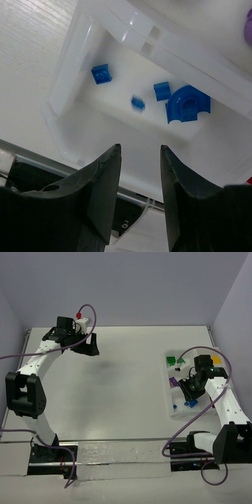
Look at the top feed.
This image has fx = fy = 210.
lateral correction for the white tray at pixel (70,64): Left
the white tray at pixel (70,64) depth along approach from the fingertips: 66mm
